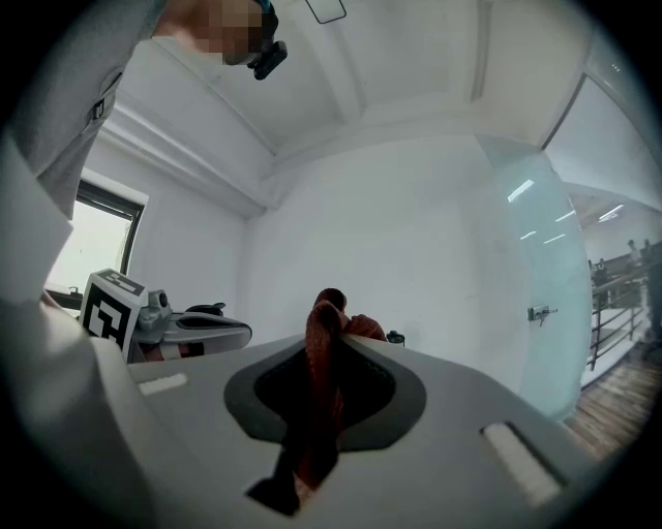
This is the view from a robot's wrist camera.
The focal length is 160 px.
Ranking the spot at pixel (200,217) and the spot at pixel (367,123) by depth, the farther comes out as the spot at pixel (367,123).
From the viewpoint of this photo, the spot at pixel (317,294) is one hundred twenty-one centimetres away.
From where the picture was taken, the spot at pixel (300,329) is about one hundred twenty centimetres away.
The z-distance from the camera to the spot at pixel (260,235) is one hundred sixty-three centimetres.
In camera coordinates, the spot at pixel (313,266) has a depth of one hundred twenty-seven centimetres.
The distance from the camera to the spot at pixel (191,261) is one hundred sixteen centimetres.
